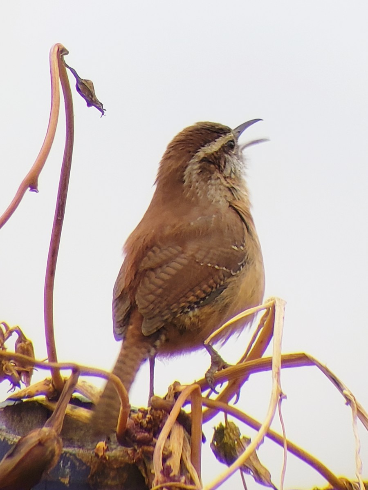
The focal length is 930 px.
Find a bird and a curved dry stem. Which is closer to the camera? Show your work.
Bird: pixel (185, 256), depth ≈ 38.3 cm
Curved dry stem: pixel (58, 223), depth ≈ 30.1 cm
Compare the depths: 30.1 < 38.3
Closer to the camera: curved dry stem
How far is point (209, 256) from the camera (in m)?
0.385
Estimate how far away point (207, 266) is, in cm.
38.1
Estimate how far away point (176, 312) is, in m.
0.367
